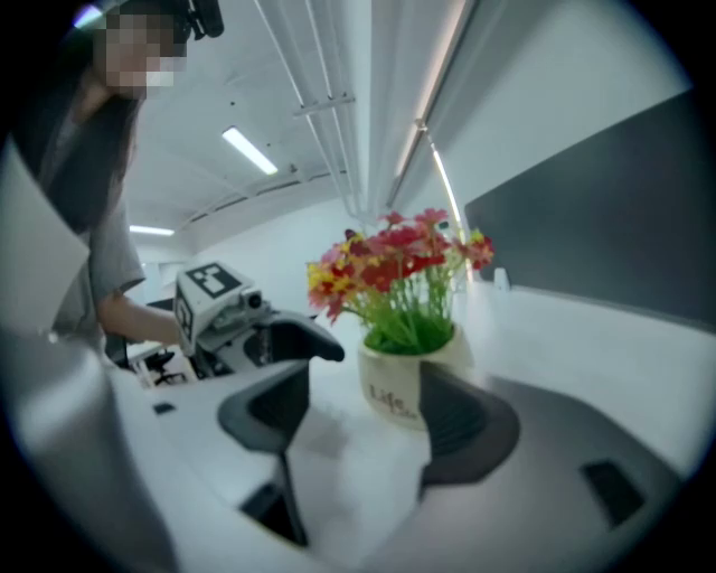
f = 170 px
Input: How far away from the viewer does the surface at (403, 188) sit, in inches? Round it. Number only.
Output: 69
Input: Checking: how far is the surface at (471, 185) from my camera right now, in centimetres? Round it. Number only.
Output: 70
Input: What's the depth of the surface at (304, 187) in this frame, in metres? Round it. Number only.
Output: 3.41
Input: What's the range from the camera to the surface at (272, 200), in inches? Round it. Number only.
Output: 135
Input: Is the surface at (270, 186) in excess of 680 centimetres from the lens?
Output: no
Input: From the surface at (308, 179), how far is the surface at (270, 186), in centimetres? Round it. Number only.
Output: 95
